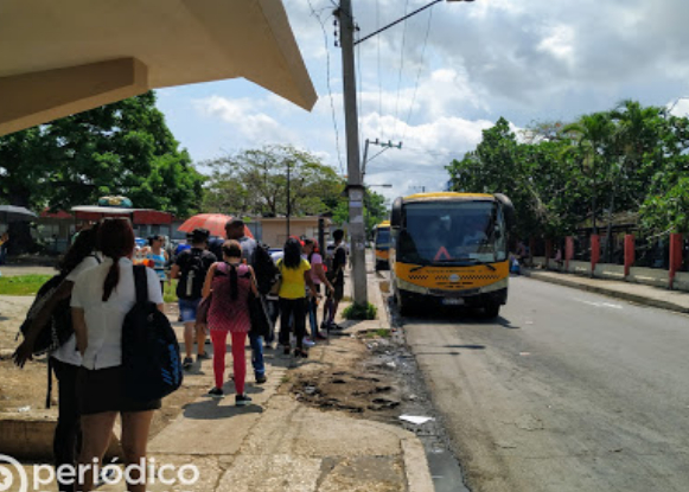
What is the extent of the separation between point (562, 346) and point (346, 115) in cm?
689

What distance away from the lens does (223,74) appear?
6117 mm

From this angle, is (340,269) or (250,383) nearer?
(250,383)

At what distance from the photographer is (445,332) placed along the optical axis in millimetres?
12366

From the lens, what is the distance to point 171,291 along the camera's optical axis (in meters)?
18.5

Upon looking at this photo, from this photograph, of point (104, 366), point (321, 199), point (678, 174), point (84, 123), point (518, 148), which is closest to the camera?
point (104, 366)

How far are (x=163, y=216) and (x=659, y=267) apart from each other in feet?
60.8

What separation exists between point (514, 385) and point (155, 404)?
5.02 meters

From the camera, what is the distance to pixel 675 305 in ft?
55.8

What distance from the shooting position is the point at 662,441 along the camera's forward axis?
5.41 metres

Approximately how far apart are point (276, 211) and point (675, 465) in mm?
51925

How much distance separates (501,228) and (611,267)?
1641 cm

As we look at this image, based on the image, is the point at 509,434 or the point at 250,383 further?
the point at 250,383

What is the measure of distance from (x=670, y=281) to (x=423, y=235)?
12580 millimetres

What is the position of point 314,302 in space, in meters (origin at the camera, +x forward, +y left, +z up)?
(10.73, 0.48, -0.92)

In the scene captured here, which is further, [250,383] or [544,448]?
[250,383]

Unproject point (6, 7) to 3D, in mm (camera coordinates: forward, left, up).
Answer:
(3967, 1990, 1403)

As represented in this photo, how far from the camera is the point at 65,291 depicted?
150 inches

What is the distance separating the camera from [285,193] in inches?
2129

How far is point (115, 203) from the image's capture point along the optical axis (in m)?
18.3

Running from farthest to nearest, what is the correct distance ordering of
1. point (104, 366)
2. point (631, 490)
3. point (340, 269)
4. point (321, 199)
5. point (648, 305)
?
point (321, 199), point (648, 305), point (340, 269), point (631, 490), point (104, 366)

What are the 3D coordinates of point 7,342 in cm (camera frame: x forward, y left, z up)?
(907, 457, -130)

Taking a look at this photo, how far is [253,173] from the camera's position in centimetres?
5287
